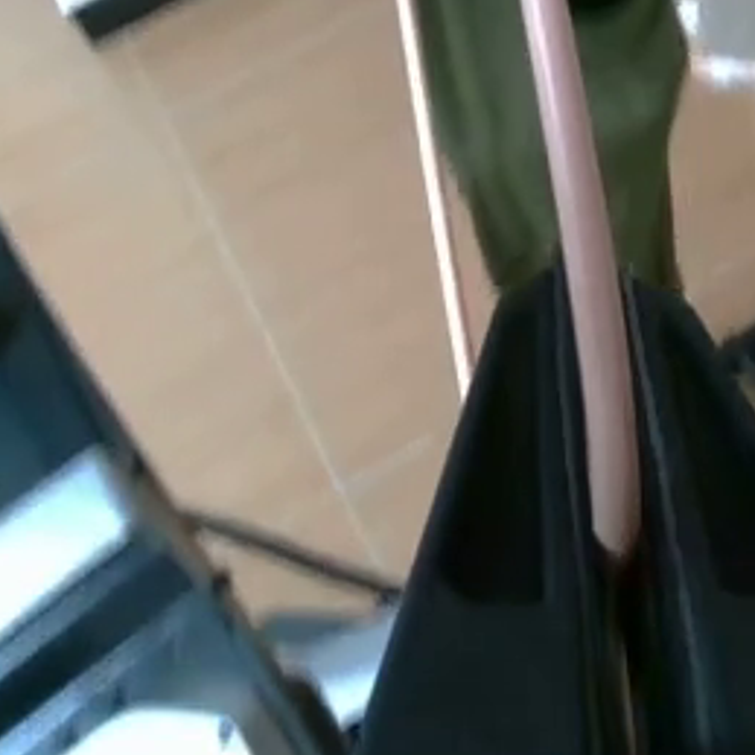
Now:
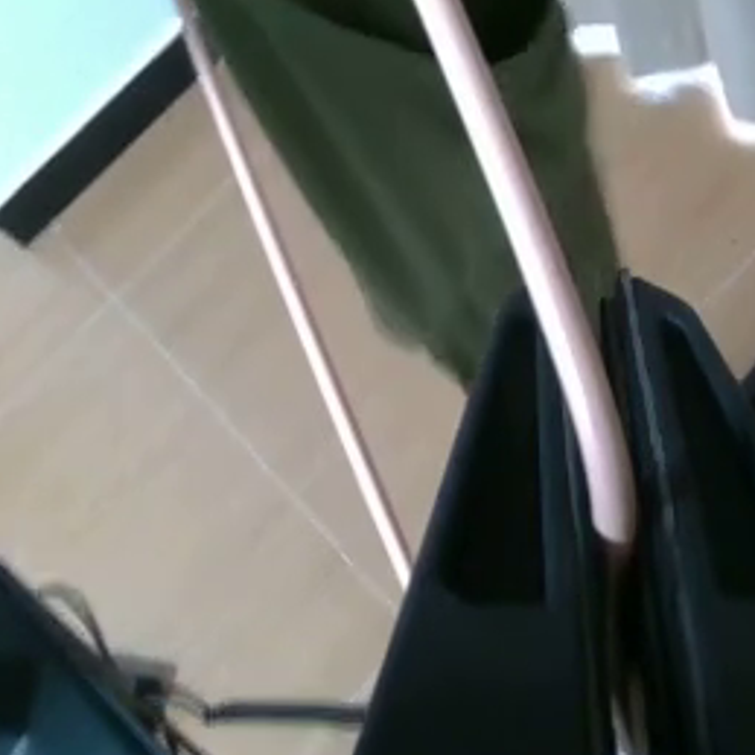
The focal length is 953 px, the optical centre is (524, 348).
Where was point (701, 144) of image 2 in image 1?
[747, 133]
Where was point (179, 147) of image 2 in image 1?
out of view
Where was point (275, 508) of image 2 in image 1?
[251, 345]
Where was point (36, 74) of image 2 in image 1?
out of view
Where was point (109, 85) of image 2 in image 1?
out of view
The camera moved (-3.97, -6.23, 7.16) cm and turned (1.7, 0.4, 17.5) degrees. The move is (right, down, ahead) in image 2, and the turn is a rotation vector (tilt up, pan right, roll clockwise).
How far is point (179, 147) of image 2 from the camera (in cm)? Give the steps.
In image 1: out of view, so can't triangulate
Depth by eye ~ 162.4 cm
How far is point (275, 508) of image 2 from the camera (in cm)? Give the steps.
In image 1: (251, 345)
Lens distortion: small
Without the rotation = (251, 345) rotated by (-1.7, -0.4, -17.5) degrees = (260, 456)
Parallax in y = 456 - 508 = -52 px
Pixels from centre = 456 - 348 = 108 px
Depth = (focal length * move down - pixels from centre * move ahead) / parallax = (953 * (-6.23) - 108 * 7.16) / (-52) = (-5937.19 - 773.28) / (-52) = -6710.47 / (-52) = 129.0 cm
